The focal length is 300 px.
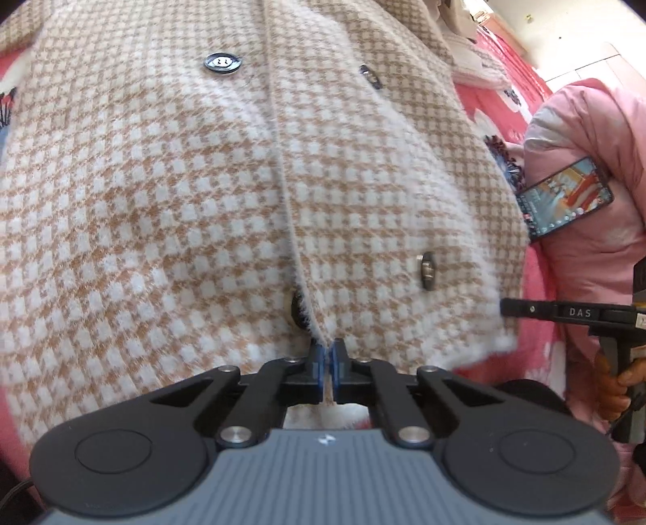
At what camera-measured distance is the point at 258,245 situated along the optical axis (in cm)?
16.2

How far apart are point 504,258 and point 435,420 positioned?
254mm

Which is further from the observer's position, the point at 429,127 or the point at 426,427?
the point at 429,127

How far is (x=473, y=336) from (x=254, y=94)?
0.844 feet

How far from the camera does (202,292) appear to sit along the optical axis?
0.149 meters

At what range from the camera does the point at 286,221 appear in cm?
16.7

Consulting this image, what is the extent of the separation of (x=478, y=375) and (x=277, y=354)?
0.224 meters

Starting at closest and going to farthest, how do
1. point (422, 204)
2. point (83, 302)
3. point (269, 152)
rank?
point (83, 302)
point (269, 152)
point (422, 204)

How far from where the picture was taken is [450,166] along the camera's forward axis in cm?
25.7

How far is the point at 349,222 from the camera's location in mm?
182

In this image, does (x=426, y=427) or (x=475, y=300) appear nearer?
(x=426, y=427)

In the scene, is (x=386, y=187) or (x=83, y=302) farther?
(x=386, y=187)

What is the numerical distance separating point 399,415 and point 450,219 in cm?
19.6

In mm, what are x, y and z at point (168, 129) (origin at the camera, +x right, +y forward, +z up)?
(-96, 148, 87)

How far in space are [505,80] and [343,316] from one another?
73.0 cm

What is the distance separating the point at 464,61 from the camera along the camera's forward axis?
424 mm

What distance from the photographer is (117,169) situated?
131 mm

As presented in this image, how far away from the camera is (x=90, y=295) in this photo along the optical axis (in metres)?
0.115

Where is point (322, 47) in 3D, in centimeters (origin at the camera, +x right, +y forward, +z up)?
(-0.4, 20.7, 19.6)

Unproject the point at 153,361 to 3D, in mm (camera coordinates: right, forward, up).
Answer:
(-87, 128, -45)

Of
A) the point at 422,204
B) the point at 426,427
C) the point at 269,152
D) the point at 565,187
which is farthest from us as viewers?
the point at 565,187

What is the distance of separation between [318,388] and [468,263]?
0.613 ft

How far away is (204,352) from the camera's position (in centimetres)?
14.3
